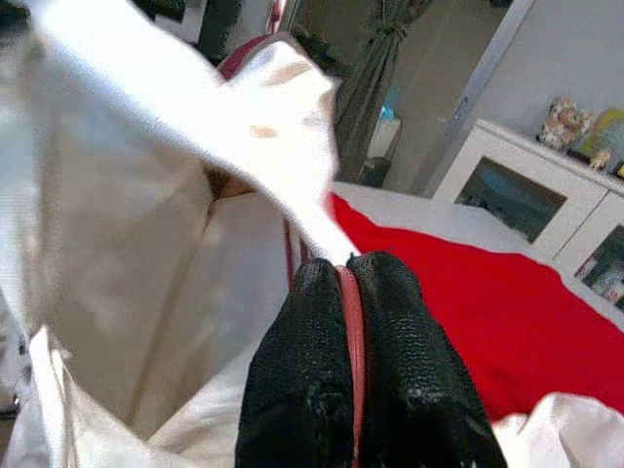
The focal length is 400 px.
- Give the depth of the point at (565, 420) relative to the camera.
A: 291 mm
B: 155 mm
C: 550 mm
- A: 291 mm
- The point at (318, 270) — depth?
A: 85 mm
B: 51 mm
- A: 85 mm
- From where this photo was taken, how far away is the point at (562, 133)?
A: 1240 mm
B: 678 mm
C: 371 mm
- A: 1240 mm
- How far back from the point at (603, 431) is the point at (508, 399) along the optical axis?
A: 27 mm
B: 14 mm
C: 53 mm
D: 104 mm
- D: 104 mm
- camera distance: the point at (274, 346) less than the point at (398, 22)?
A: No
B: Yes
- B: Yes
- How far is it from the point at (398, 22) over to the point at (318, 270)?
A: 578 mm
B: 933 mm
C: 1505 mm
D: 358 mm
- C: 1505 mm
